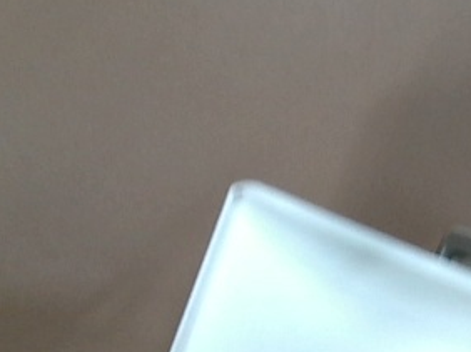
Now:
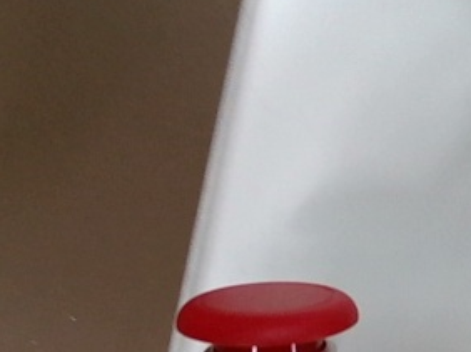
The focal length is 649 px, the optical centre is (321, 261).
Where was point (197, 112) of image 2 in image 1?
[167, 270]
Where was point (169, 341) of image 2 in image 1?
out of view
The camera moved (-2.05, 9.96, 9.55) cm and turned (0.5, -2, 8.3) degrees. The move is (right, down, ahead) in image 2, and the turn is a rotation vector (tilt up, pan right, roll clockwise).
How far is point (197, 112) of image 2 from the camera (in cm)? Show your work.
Same point in image 1: (167, 270)
Lens distortion: small
Corrected for the turn = (167, 270) rotated by (-0.5, 2, -8.3) degrees = (194, 296)
Shift in y = 296 - 112 = 184 px
Pixels from centre = 296 - 261 = 35 px
Depth = (focal length × move down - pixels from centre × move ahead) / shift = (649 × 9.96 - 35 × 9.55) / 184 = (6464.04 - 334.25) / 184 = 6129.79 / 184 = 33.3 cm
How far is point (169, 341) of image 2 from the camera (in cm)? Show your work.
Same point in image 1: out of view, so can't triangulate
Depth ≈ 35.3 cm
